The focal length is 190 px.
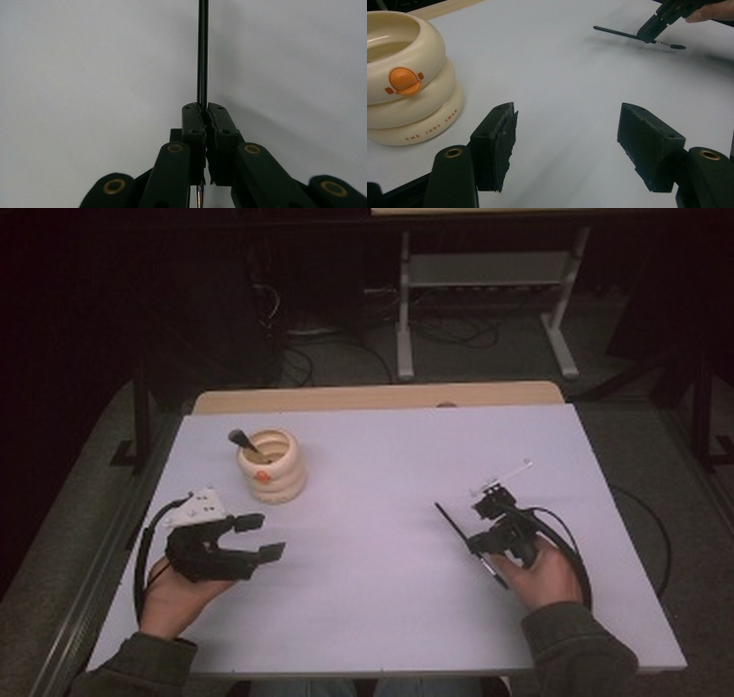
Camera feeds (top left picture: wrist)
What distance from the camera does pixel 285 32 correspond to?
0.127m

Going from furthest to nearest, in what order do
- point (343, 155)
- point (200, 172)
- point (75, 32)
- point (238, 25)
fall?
1. point (75, 32)
2. point (238, 25)
3. point (343, 155)
4. point (200, 172)

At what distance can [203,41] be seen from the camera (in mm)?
90

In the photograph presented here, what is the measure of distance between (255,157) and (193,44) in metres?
0.097

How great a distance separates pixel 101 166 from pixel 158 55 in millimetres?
92

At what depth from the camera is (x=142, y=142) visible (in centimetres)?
13.4

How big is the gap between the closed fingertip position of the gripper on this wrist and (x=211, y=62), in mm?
43

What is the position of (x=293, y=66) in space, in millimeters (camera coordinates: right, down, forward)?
(72, -25, 122)

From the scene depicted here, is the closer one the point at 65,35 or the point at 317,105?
the point at 317,105

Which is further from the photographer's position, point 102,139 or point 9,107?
point 9,107

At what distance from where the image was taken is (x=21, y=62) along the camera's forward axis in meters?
0.164

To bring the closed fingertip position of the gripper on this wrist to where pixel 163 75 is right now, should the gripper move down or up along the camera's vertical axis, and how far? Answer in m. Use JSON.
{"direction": "up", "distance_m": 0.028}

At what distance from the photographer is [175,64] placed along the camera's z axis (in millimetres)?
138

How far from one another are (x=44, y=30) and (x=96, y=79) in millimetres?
72

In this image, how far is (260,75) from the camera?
0.125 m

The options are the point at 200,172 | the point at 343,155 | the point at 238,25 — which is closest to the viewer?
the point at 200,172

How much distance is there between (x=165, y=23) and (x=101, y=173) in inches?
4.76

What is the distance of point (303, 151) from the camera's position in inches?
4.48

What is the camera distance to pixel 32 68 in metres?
0.161

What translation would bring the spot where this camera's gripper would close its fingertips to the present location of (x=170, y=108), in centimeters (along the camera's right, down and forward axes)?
(-1.8, -0.3, 2.1)

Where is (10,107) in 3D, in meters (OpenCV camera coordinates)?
(-0.147, 0.003, 0.160)

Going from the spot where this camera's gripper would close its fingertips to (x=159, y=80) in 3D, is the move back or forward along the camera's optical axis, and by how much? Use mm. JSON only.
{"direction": "forward", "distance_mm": 26}

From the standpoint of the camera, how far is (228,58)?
0.430ft

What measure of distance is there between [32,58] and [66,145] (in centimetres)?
8.6

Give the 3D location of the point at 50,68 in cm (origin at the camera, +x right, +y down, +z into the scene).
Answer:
(-11.2, -3.0, 15.8)

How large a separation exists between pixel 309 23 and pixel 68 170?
20.1 centimetres

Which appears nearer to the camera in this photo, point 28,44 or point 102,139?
point 102,139
